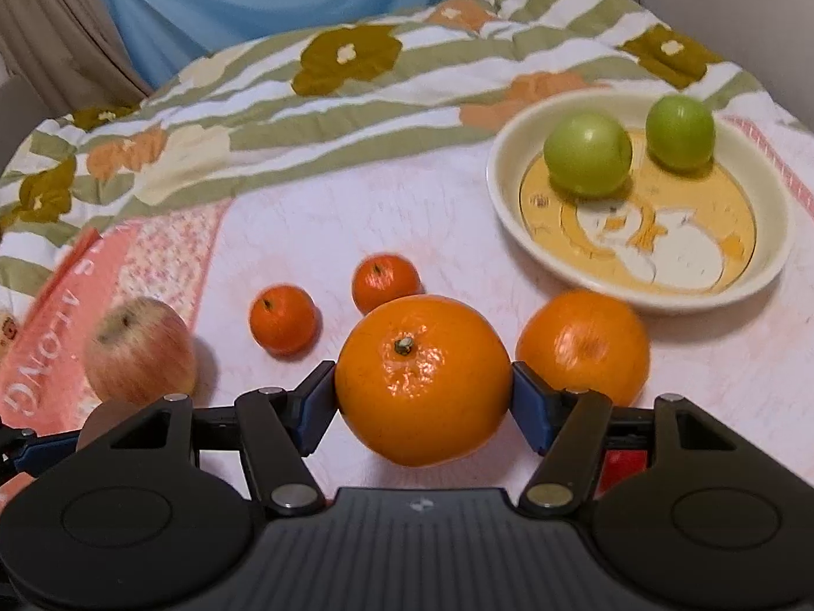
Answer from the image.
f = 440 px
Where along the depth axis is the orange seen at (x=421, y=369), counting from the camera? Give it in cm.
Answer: 11.3cm.
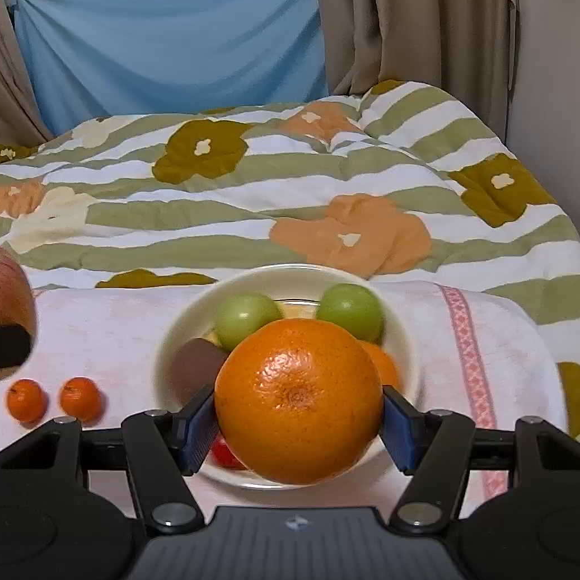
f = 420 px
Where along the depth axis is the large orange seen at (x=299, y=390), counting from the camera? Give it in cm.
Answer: 11.1cm.
